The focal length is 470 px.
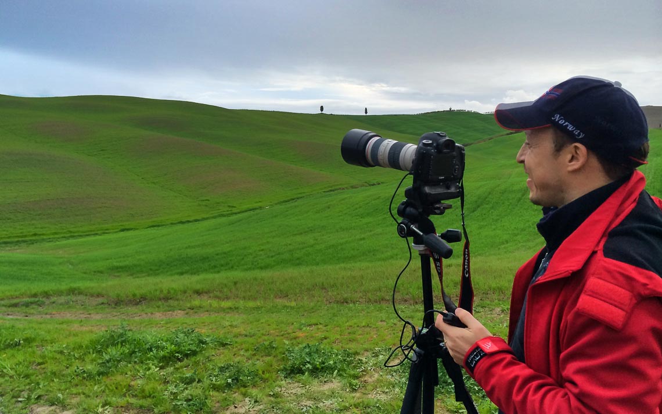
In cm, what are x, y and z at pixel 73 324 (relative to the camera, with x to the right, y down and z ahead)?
(-442, 202, 812)

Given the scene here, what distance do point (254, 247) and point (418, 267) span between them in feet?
24.9

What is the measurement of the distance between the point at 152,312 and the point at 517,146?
2357 inches

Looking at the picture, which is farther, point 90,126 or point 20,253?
point 90,126

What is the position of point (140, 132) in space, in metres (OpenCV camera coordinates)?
(-21.85, -8.55, 54.25)

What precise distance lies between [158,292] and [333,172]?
111 ft

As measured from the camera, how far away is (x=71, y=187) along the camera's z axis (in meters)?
34.6

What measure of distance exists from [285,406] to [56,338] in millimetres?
3754

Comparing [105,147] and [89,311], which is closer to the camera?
[89,311]

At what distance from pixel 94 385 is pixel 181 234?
18822mm

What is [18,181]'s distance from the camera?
34.7m

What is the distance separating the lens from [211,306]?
9656 millimetres

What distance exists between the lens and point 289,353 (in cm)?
485

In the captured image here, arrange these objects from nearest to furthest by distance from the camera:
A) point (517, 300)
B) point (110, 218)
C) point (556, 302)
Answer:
point (556, 302), point (517, 300), point (110, 218)

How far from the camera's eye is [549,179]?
1.72 metres

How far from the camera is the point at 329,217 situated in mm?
21562

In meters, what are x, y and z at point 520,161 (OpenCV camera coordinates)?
(0.76, -0.18, 1.91)

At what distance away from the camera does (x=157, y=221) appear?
28.2 meters

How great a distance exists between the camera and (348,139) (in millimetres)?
3088

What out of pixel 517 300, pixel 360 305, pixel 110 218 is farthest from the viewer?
pixel 110 218

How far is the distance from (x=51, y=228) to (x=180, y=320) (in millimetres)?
22439

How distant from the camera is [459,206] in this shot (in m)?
20.0

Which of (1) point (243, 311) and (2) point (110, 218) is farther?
(2) point (110, 218)
